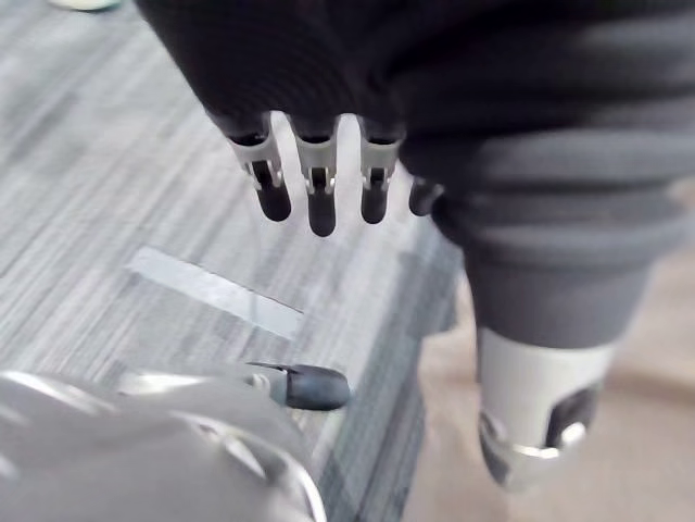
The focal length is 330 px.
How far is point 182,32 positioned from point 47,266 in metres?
0.76

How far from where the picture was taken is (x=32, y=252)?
0.61 meters

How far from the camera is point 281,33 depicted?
0.06 m

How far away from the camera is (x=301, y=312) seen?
625 millimetres

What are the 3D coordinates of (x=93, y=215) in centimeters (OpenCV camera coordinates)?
(-51.6, -10.9, 64.6)

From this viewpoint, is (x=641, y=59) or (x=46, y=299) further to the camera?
(x=46, y=299)

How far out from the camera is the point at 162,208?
659mm

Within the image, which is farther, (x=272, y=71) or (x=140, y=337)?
(x=140, y=337)

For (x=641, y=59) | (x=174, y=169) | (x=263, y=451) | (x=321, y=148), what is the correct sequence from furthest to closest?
1. (x=174, y=169)
2. (x=263, y=451)
3. (x=321, y=148)
4. (x=641, y=59)

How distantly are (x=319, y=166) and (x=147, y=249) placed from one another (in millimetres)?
617

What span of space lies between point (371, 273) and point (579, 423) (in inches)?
23.32

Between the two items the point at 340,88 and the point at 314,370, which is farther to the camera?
the point at 314,370

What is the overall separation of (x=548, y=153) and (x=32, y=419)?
238 millimetres

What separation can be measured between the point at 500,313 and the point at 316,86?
6.1cm

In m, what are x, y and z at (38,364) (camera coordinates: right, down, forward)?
(-0.530, 0.156, 0.544)

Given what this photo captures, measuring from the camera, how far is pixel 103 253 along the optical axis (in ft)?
2.04

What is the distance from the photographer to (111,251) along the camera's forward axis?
62.3cm

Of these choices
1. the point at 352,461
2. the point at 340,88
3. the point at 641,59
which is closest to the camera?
the point at 641,59

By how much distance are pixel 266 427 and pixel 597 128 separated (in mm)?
226

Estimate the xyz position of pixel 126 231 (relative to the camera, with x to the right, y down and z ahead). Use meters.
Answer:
(-0.447, -0.078, 0.639)

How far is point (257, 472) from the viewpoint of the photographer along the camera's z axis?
179 mm

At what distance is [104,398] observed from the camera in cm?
19.1

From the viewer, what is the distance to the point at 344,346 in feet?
2.01
